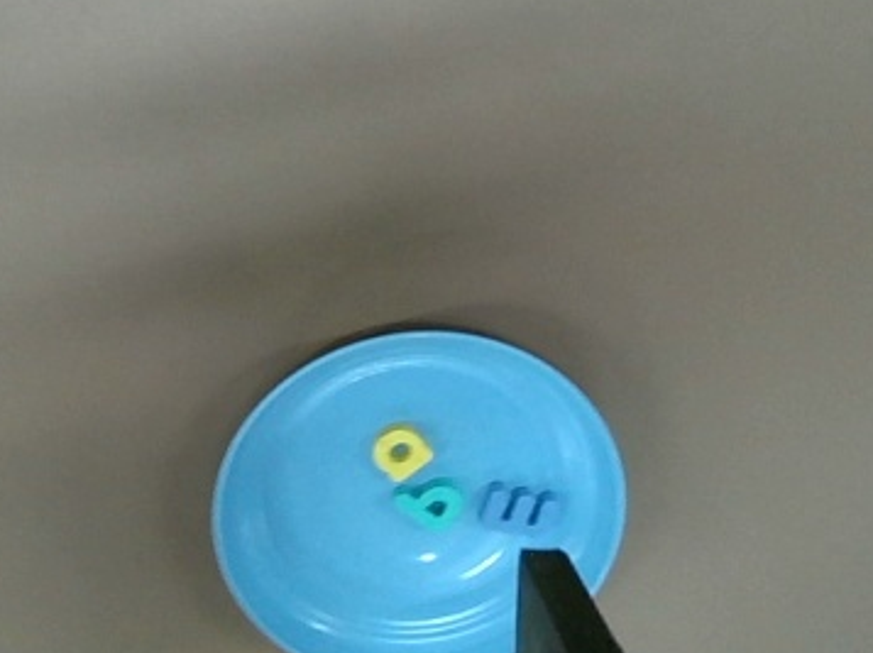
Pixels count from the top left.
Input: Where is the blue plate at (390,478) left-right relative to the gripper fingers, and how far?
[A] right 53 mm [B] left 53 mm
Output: A
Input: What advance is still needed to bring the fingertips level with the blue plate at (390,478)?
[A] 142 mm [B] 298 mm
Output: B
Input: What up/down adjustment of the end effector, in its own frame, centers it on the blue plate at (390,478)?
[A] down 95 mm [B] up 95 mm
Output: A
